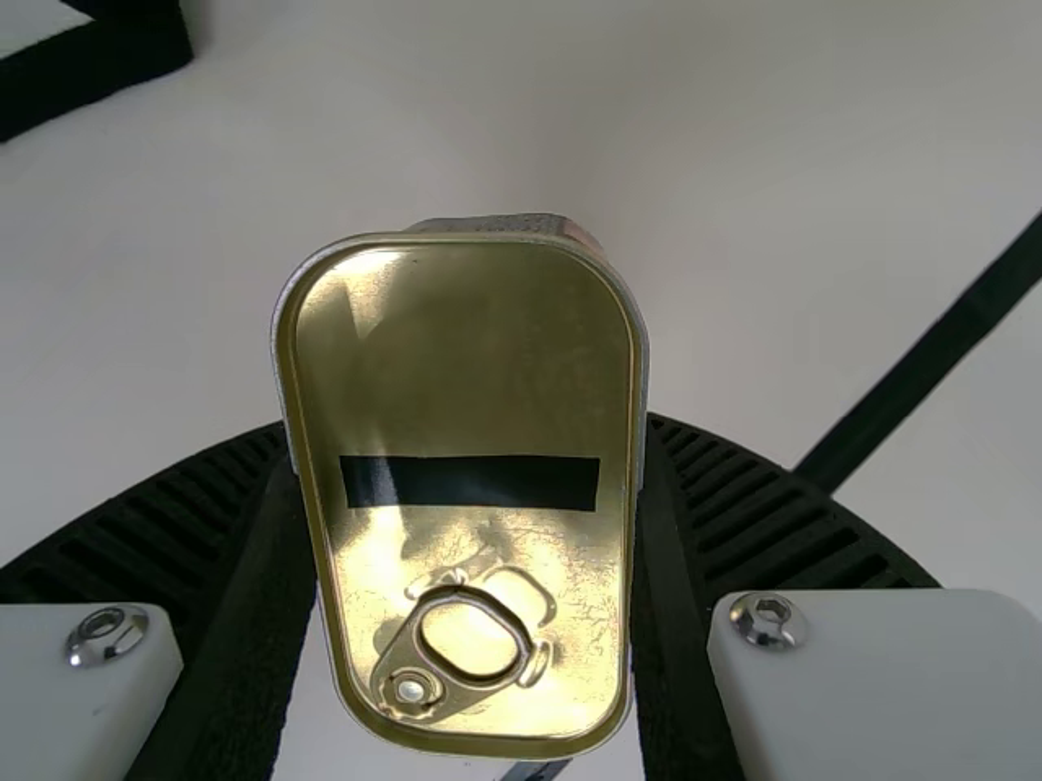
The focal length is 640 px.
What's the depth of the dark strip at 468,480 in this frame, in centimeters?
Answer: 9.9 centimeters
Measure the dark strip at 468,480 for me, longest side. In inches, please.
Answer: 1.5 inches
